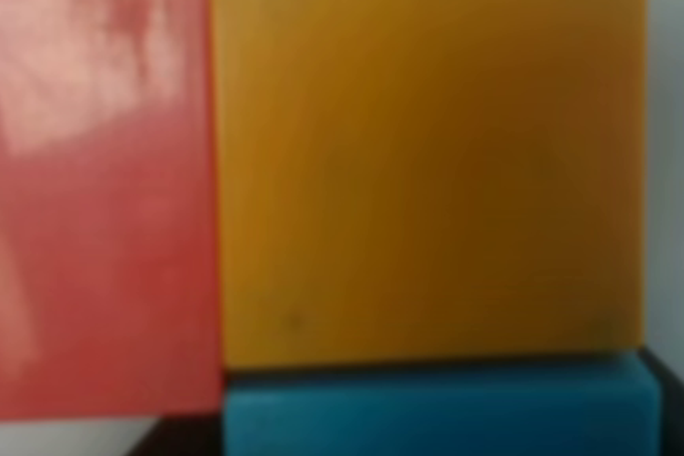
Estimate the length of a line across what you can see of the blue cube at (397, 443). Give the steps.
Real size ≈ 4.3 cm
Opposite edges: (226, 443), (657, 443)
Size in the image = 657 - 226 = 431 px
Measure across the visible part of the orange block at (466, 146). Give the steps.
Real size ≈ 4.3 cm
Opposite edges: (219, 149), (644, 144)
Size in the image = √((644 - 219)² + (149 - 144)²) = 425 px
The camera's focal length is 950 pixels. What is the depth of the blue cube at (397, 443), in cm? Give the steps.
Depth = focal length × real size / size in the image = 950 × 4.3 / 431 = 9.5 cm
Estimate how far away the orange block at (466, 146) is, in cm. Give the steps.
Depth = focal length × real size / size in the image = 950 × 4.3 / 425 = 9.6 cm
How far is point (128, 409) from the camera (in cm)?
10.0
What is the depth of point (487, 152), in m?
0.095
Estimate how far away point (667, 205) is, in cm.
13.1
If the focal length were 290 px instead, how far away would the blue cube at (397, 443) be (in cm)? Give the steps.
Depth = focal length × real size / size in the image = 290 × 4.3 / 431 = 2.9 cm
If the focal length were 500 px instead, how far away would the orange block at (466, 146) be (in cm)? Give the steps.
Depth = focal length × real size / size in the image = 500 × 4.3 / 425 = 5.1 cm
